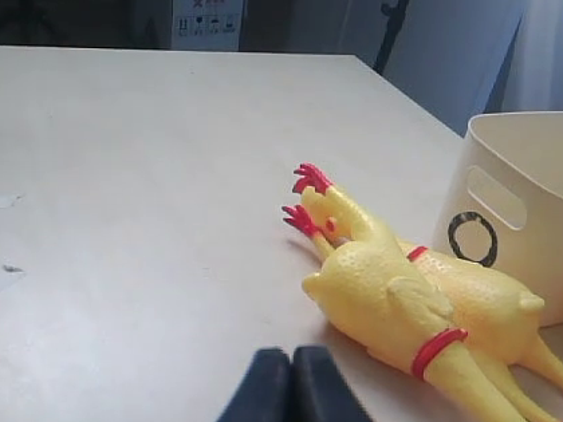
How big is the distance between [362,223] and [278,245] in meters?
0.12

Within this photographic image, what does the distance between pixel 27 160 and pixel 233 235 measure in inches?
9.15

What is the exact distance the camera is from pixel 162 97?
0.88 metres

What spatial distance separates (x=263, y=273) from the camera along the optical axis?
0.61 meters

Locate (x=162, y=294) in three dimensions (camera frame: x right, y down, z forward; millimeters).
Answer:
(-100, 70, 560)

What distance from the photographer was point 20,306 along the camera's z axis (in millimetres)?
517

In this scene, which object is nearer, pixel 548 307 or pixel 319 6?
pixel 548 307

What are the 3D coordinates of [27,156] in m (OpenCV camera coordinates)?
(-0.264, -0.057, 0.696)

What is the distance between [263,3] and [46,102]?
136.9 cm

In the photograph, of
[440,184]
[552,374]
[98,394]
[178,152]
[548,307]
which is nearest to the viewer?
[98,394]

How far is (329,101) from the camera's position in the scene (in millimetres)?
989

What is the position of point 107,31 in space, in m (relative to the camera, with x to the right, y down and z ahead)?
(-0.518, -0.536, 1.996)

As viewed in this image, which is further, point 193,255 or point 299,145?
point 299,145

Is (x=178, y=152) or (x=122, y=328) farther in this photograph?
(x=178, y=152)

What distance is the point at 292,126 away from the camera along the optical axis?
888mm

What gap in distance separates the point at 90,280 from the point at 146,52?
533mm

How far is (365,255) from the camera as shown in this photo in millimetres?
526

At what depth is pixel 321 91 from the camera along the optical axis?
3.323ft

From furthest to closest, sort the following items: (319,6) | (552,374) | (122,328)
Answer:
(319,6) > (552,374) > (122,328)

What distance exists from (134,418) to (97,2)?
1722mm

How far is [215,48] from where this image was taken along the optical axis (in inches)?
75.43

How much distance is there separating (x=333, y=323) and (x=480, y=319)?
0.12 m

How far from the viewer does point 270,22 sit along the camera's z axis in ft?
6.91
